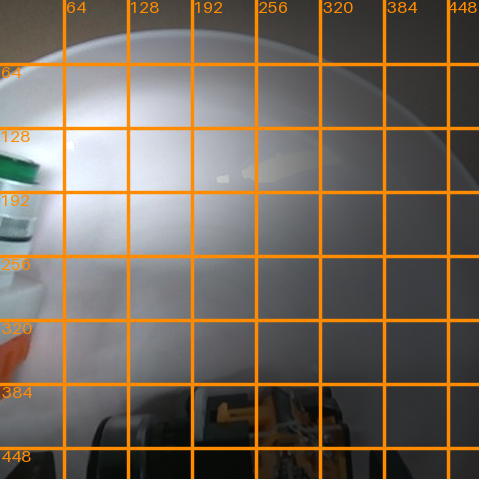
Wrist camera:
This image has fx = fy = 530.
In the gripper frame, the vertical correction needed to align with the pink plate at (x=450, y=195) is 0.080 m up.
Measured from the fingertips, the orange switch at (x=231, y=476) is 0.030 m away.
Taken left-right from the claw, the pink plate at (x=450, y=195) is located 0.063 m right.
